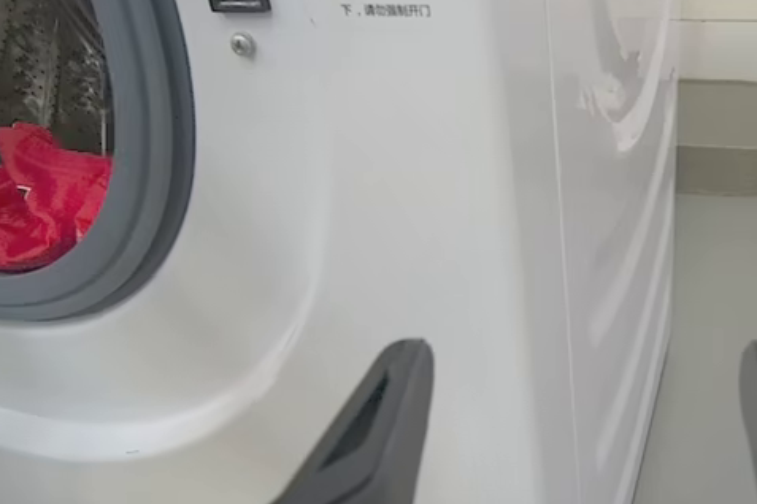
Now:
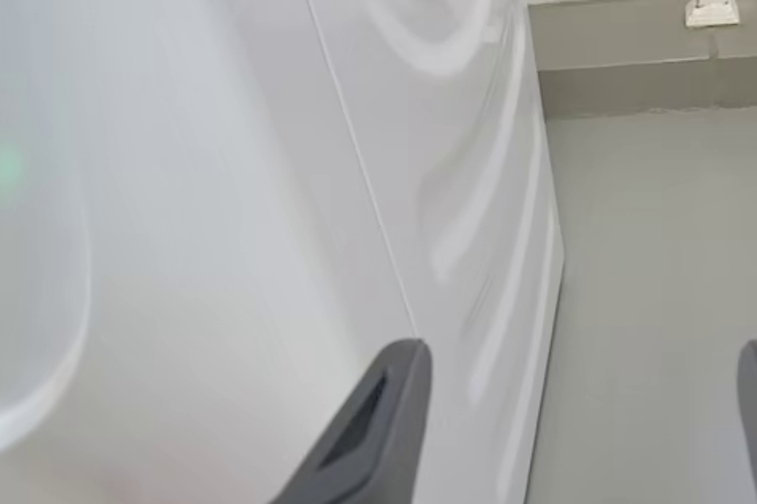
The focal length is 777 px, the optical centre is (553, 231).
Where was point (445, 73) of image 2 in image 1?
[621, 152]
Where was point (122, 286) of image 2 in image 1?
[333, 317]
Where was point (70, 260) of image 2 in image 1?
[283, 286]
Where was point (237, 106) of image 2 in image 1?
[489, 177]
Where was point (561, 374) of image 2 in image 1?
[657, 448]
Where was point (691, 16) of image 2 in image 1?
out of view
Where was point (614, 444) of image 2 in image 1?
out of view
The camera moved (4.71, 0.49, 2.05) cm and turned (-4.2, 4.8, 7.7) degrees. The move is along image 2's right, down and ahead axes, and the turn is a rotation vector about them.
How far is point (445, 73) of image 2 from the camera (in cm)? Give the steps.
In image 1: (621, 152)
Lens distortion: small
Corrected for the turn = (621, 152) rotated by (4.2, -4.8, -7.7) degrees = (541, 90)
Shift in x = 541 - 445 = 96 px
Pixels from centre = 541 - 553 = -12 px
Depth = (focal length · move right - pixels from centre · move ahead) / shift = (777 · 4.71 - (-12) · 2.05) / 96 = (3659.67 - (-24.6)) / 96 = 3684.27 / 96 = 38.4 cm
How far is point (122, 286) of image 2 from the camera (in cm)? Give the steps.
In image 1: (333, 317)
Lens distortion: small
Corrected for the turn = (333, 317) rotated by (4.2, -4.8, -7.7) degrees = (273, 295)
Shift in x = 273 - 122 = 151 px
Pixels from centre = 273 - 553 = -280 px
Depth = (focal length · move right - pixels from centre · move ahead) / shift = (777 · 4.71 - (-280) · 2.05) / 151 = (3659.67 - (-574)) / 151 = 4233.67 / 151 = 28.0 cm
